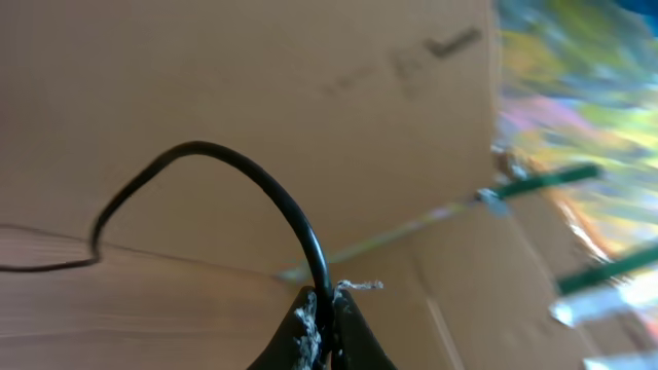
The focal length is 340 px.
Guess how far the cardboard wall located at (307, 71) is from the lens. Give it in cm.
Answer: ~43.3 cm.
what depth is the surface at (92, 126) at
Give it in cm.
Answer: ~40.6 cm.
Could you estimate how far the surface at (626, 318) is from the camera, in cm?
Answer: ~77.2 cm.
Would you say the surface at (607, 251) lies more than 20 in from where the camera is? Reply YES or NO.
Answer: YES.
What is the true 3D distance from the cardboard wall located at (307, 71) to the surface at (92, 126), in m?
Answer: ~0.275 m.
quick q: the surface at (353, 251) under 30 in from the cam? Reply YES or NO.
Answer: NO.
